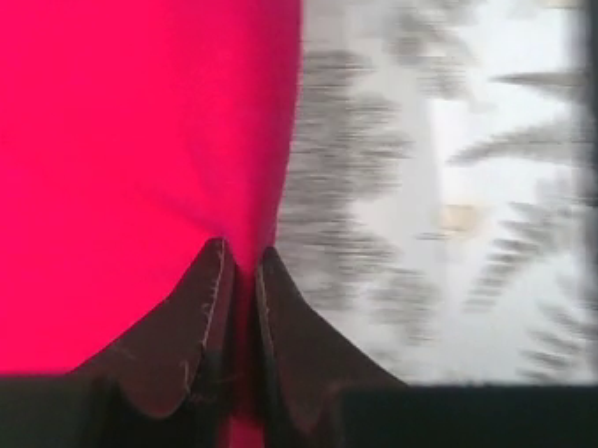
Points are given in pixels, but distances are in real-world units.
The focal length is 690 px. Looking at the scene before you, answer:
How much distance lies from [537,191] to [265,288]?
0.122 metres

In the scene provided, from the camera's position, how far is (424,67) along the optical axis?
207 millimetres

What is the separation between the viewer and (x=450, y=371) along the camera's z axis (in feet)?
0.684

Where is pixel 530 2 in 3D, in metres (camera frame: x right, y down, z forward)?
(0.069, -0.066, 0.207)

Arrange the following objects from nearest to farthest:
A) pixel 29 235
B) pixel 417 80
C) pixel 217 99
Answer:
pixel 217 99 → pixel 29 235 → pixel 417 80

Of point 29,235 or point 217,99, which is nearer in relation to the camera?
point 217,99

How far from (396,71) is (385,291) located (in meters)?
0.066

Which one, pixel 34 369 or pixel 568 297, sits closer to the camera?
pixel 34 369

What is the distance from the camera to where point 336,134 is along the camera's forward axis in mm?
208

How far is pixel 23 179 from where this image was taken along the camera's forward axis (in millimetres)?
166

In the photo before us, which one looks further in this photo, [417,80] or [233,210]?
[417,80]

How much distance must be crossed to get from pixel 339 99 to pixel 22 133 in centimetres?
9.2

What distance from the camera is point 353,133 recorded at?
0.682ft

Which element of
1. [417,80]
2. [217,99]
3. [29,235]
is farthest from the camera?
[417,80]

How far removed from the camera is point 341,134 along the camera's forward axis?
0.682ft

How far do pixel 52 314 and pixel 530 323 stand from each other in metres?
0.134

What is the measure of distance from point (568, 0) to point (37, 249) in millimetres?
166

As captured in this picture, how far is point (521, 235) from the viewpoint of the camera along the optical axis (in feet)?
0.682

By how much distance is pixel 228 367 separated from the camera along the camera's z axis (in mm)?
89

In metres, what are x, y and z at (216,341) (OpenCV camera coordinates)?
(-0.011, 0.015, 0.092)

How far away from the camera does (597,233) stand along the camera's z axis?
207 millimetres

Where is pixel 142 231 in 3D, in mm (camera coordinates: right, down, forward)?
(-36, 2, 156)

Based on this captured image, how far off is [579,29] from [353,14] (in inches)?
2.62
